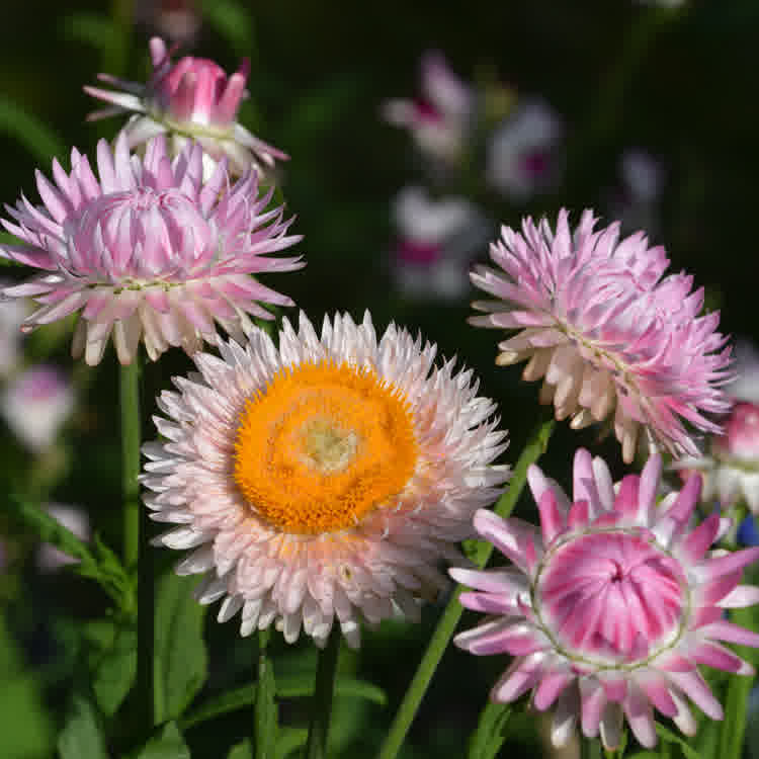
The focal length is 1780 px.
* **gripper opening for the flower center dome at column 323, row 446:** 30mm
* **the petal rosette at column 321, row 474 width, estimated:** 57mm
